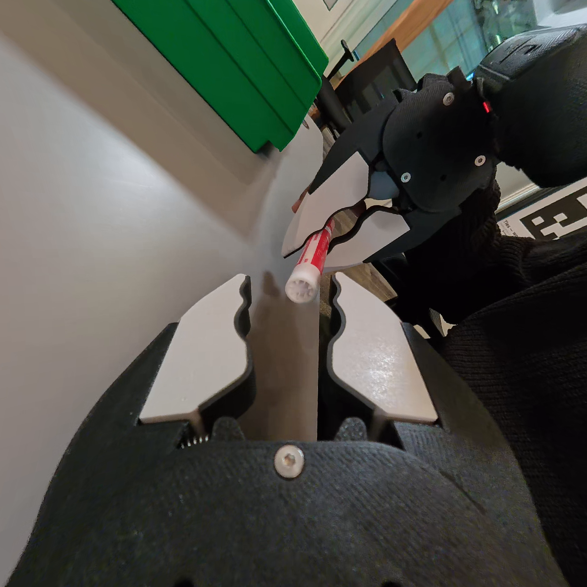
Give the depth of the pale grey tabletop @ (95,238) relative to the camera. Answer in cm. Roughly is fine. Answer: 13 centimetres
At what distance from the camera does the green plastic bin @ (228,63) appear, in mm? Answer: 233 millimetres
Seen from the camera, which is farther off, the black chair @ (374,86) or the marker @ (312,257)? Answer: The black chair
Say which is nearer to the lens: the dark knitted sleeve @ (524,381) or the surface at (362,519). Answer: The surface at (362,519)
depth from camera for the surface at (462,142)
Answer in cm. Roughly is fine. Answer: 15 centimetres
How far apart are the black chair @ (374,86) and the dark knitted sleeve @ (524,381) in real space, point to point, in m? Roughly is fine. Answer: 2.69 metres
